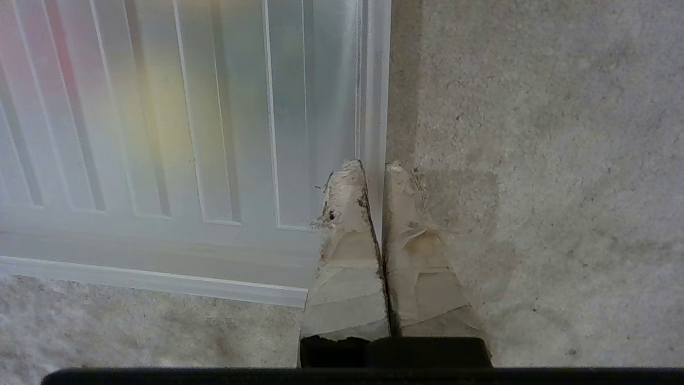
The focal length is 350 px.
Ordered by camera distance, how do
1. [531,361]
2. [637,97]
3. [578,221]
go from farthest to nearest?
1. [531,361]
2. [578,221]
3. [637,97]

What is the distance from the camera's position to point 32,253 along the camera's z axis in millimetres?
289

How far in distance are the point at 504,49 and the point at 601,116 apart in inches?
2.75

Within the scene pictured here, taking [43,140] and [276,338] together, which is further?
[276,338]

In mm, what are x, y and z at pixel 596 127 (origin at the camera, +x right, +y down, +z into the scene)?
(149, -39, 201)

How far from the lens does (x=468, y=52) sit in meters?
0.194

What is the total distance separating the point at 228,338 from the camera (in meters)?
0.316

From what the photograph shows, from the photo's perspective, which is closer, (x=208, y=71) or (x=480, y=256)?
(x=208, y=71)

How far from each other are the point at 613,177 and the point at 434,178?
4.28 inches

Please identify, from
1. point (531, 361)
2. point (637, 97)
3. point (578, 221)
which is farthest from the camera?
point (531, 361)

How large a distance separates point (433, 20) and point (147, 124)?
0.198 metres

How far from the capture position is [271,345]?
314mm

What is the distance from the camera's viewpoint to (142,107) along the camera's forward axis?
232mm

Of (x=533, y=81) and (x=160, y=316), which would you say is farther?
(x=160, y=316)

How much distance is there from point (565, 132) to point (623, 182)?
0.051 meters

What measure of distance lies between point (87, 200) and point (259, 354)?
19.8 cm

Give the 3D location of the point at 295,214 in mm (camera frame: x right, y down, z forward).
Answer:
(-35, 15, 250)

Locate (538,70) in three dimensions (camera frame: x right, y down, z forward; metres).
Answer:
(0.110, -0.070, 0.193)

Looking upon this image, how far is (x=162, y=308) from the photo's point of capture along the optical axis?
12.06 inches

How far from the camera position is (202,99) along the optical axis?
0.731 ft

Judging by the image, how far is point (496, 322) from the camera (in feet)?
0.893

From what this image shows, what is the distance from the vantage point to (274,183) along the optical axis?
0.793 ft

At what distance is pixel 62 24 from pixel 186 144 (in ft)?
0.331
